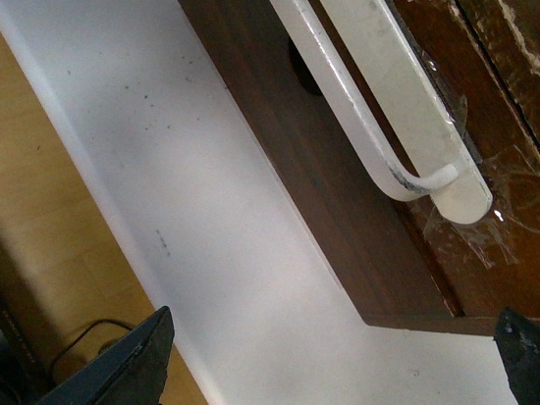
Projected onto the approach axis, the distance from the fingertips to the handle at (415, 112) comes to 0.092 m.
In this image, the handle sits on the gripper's right.
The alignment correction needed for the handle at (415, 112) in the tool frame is 0.043 m to the right and 0.030 m up.
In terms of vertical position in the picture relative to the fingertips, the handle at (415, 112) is further up.
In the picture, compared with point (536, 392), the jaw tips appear higher.
